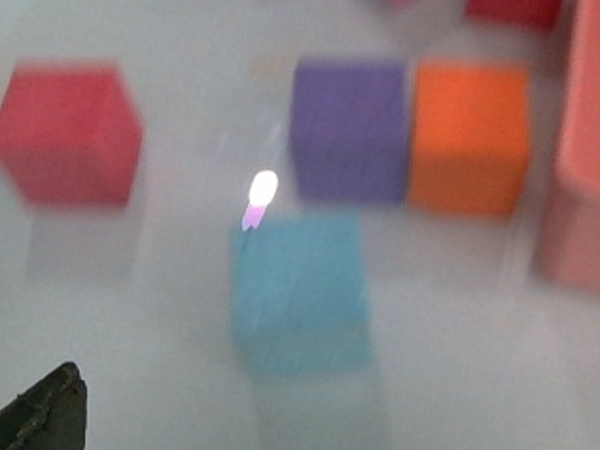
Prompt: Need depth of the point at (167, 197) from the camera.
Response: Depth: 44.5 centimeters.

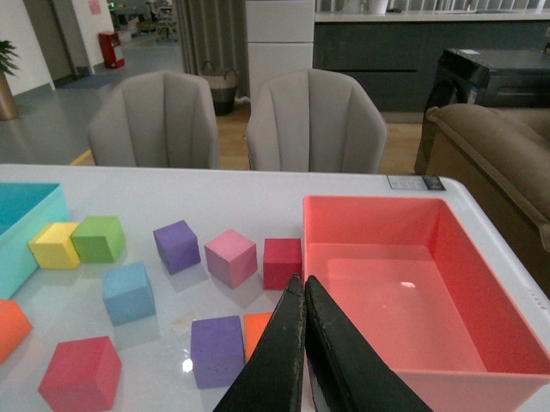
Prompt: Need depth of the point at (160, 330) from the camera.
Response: Depth: 49.4 centimeters.

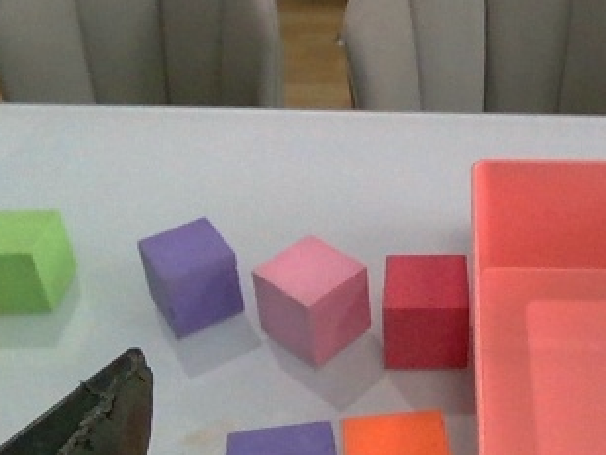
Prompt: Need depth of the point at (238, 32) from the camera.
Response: Depth: 115.5 centimeters.

